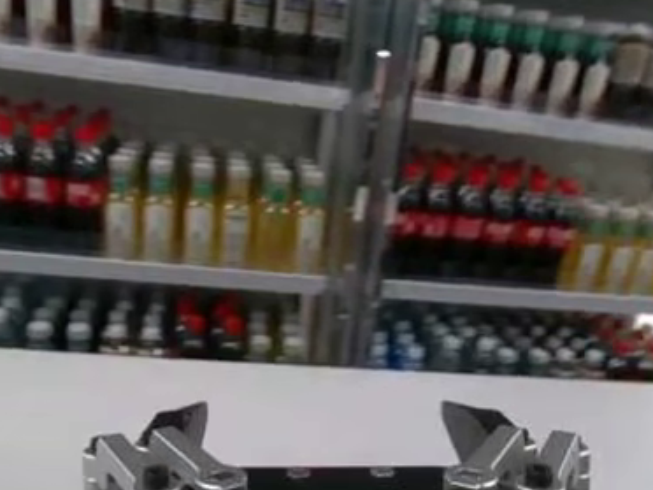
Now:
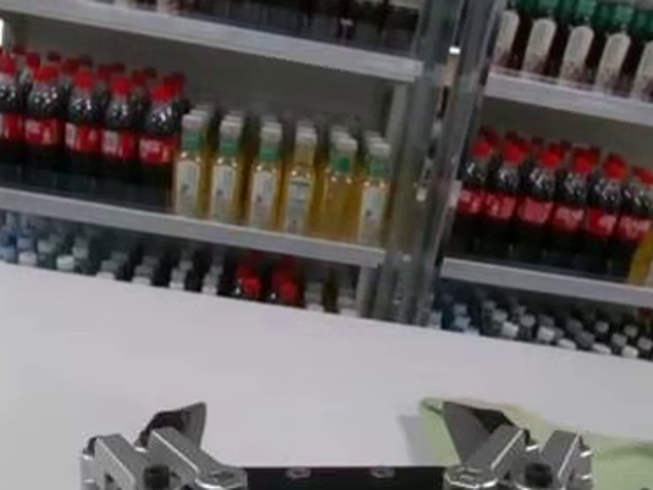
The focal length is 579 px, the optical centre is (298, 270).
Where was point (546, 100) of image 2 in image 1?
[468, 121]
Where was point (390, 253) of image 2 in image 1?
[331, 279]
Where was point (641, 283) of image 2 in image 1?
[570, 288]
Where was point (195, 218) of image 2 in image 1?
[131, 260]
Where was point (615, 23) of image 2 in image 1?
[527, 45]
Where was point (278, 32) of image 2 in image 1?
[202, 67]
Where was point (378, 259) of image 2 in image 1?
[319, 285]
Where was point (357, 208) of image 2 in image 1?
[294, 237]
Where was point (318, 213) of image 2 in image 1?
[256, 245]
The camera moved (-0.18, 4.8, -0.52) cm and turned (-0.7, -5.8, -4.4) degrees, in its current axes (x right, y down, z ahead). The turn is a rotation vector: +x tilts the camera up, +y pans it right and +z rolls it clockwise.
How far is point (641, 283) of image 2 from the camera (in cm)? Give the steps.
Same point in image 1: (570, 288)
Lens distortion: small
With the camera's turn undone = (570, 288) rotated by (0.7, 5.8, 4.4) degrees = (643, 306)
Shift in y = 306 - 283 = 23 px
Pixels from centre = 306 - 270 = 36 px
Depth = (focal length * move down - pixels from centre * move ahead) / shift = (579 * 4.8 - 36 * (-0.52)) / 23 = (2779.2 - (-18.72)) / 23 = 2797.92 / 23 = 121.6 cm
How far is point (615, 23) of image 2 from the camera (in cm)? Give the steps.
Same point in image 1: (527, 45)
Lens distortion: small
With the camera's turn undone = (527, 45) rotated by (0.7, 5.8, 4.4) degrees = (617, 47)
Shift in y = 47 - 23 = 24 px
Pixels from centre = 47 - 270 = -223 px
Depth = (focal length * move down - pixels from centre * move ahead) / shift = (579 * 4.8 - (-223) * (-0.52)) / 24 = (2779.2 - 115.96) / 24 = 2663.24 / 24 = 111.0 cm
